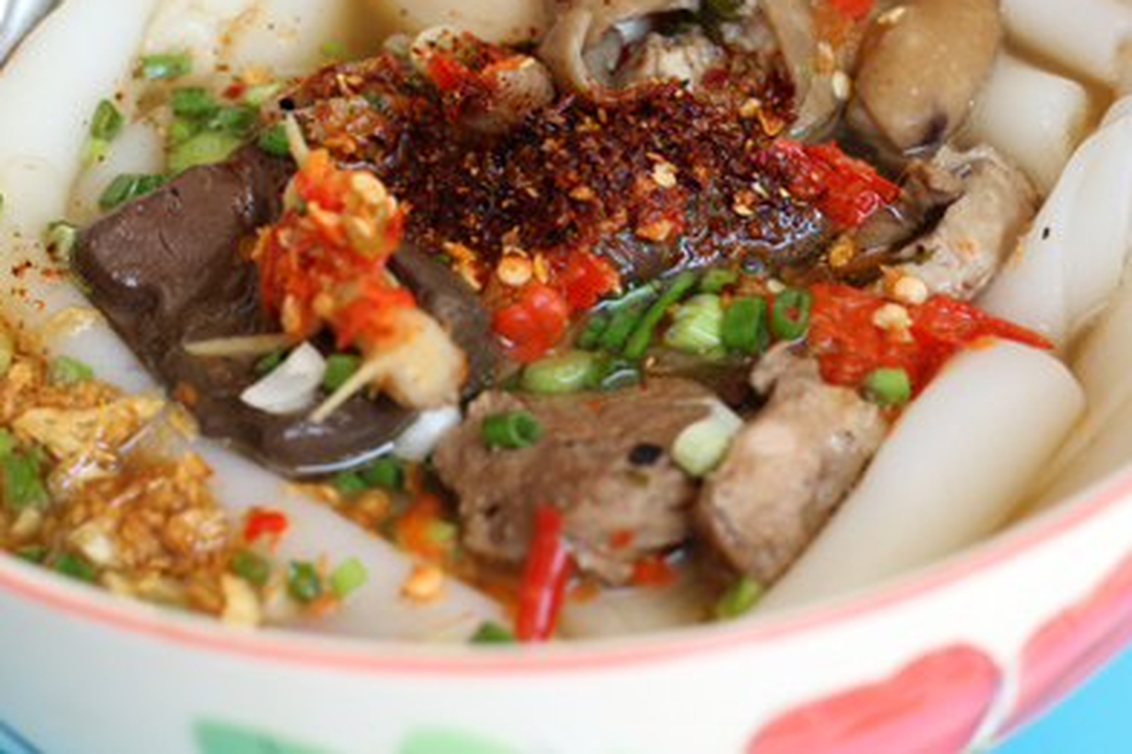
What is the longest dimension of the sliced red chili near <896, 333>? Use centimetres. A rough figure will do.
2 cm

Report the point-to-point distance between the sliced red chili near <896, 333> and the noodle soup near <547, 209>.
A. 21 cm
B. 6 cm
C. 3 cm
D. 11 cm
C

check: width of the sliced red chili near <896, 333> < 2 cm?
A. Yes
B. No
A

